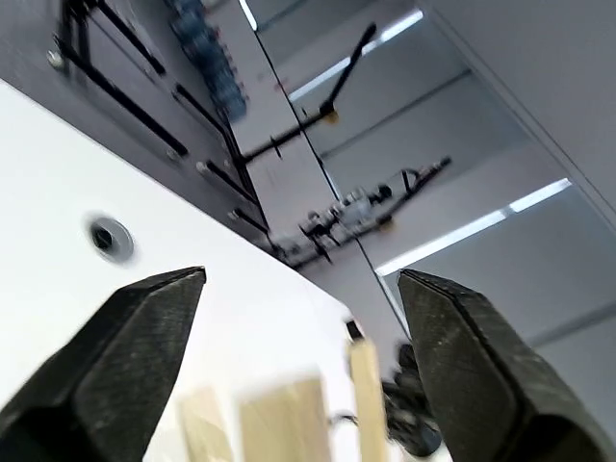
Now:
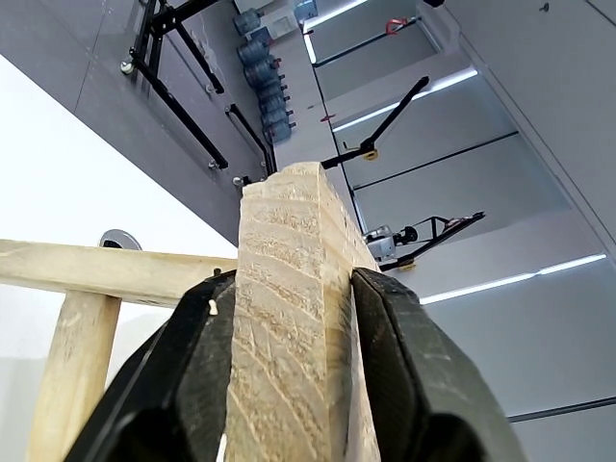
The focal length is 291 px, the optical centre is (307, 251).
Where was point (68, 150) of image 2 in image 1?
[32, 139]
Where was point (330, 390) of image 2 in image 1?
moved
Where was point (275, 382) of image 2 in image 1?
moved
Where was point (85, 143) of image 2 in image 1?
[47, 131]
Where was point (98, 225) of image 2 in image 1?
[84, 215]
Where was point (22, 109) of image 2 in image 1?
out of view
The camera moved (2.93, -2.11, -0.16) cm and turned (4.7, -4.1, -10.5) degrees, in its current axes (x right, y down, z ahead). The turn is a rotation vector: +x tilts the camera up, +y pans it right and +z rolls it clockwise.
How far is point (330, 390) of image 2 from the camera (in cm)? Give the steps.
Same point in image 1: it moved, so can't triangulate
Estimated depth ≈ 7.2 cm
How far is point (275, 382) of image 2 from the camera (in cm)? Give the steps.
Same point in image 1: it moved, so can't triangulate
Estimated depth ≈ 7.4 cm
